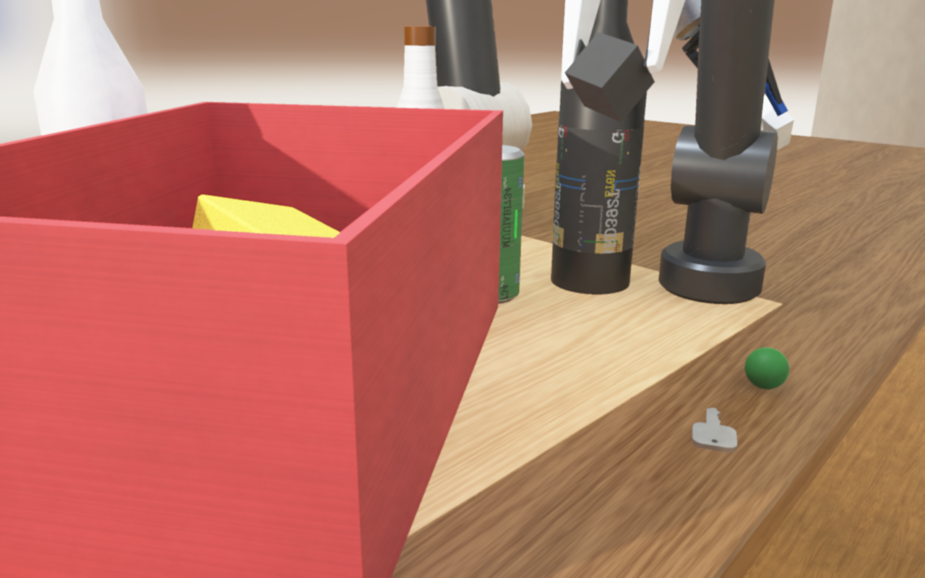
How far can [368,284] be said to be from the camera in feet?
0.892

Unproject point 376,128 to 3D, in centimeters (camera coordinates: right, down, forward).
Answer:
(-7.1, -13.2, 61.3)

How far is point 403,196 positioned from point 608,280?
404 millimetres

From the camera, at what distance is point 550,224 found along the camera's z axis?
92.1 centimetres

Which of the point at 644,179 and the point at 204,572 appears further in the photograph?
the point at 644,179

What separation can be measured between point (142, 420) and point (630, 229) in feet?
1.612

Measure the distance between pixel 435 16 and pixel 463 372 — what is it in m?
0.565

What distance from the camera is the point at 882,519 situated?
1803mm

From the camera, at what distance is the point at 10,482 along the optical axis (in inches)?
12.23

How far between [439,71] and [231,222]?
0.535 metres

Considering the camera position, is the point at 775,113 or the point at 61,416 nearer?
the point at 61,416

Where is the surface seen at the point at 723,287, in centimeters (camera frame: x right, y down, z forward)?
(23.0, -0.1, 65.5)

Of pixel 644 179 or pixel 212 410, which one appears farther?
pixel 644 179

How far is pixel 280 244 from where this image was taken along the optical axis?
249mm

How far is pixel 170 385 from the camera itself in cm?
27.8

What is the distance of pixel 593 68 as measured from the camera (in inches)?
12.57

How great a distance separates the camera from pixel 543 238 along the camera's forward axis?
0.863m
